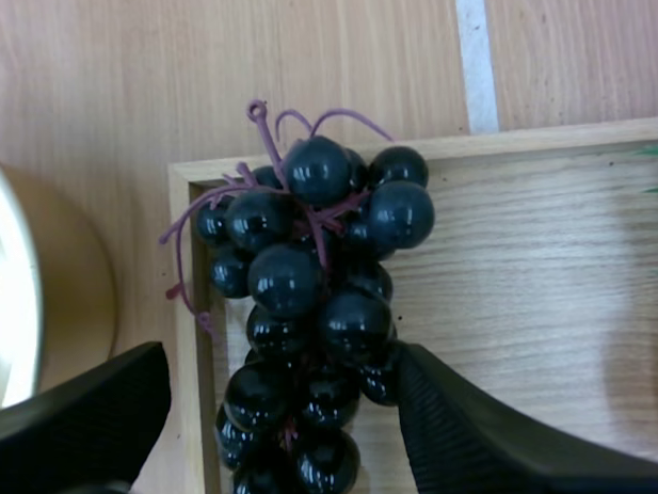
The distance from the camera to the spot at pixel [481, 414] comes out to 7.2 centimetres.
Between the spot at pixel [558, 97] and the spot at pixel [439, 456], the greater distance from the camera belongs to the spot at pixel [558, 97].
distance from the spot at pixel [558, 97] to the spot at pixel [347, 133] is roughly 8.9 centimetres
A string stretched from the spot at pixel [606, 273] to the spot at pixel [574, 96] would measure 7.4 centimetres.
Of the spot at pixel [241, 251] and the spot at pixel [574, 96], the more remote from the camera is the spot at pixel [574, 96].
A string stretched from the spot at pixel [481, 414] to the spot at pixel [241, 251] would measure 9.1 centimetres.
Measured from the camera, the spot at pixel [347, 133] is 18.1 centimetres away.
